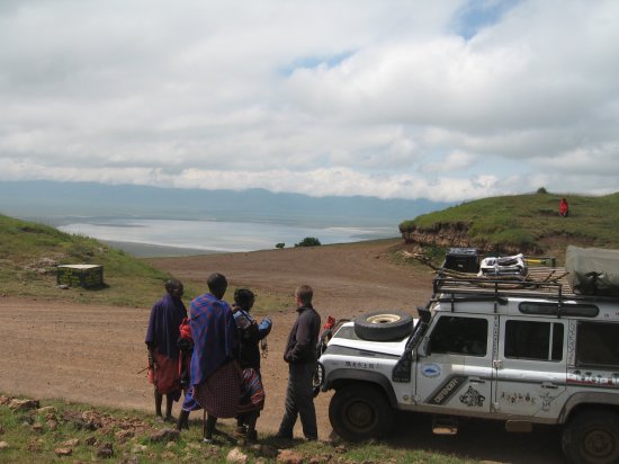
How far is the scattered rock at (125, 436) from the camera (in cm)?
714.1
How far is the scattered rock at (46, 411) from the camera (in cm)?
778.1
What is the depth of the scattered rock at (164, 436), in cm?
702.7
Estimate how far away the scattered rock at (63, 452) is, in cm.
642.6
